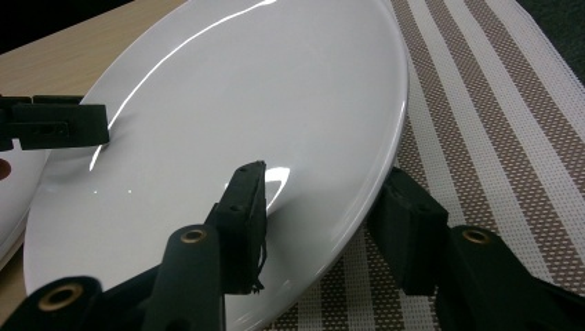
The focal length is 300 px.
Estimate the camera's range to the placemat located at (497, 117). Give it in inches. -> 6.2
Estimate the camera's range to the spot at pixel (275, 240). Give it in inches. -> 3.6
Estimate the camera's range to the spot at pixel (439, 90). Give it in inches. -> 7.0
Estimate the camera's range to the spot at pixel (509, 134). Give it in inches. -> 5.9
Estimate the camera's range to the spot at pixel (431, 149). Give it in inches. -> 6.3
